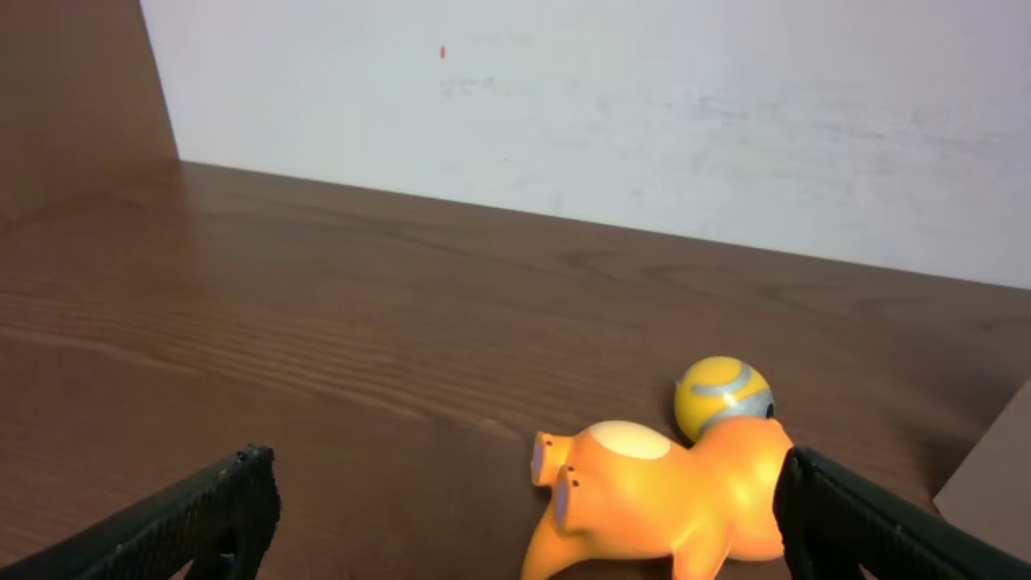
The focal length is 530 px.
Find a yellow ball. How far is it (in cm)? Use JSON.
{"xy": [720, 387], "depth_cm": 30.1}
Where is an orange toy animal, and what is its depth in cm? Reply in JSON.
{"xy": [653, 498], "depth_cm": 22.0}
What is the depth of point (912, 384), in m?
0.409
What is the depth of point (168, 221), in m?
0.522
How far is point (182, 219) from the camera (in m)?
0.529
